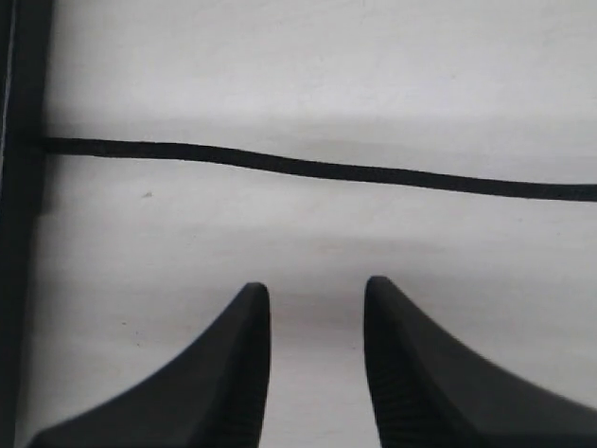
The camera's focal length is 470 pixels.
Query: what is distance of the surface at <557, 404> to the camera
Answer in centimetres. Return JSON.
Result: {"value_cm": 6.1}
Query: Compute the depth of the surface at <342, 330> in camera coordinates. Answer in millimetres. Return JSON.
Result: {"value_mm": 205}
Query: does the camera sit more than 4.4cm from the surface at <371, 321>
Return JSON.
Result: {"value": true}
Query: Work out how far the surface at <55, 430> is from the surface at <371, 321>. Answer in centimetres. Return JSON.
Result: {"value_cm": 6.7}
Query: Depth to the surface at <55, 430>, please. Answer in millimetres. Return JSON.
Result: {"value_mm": 58}
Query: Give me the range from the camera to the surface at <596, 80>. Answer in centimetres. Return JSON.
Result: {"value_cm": 18.3}
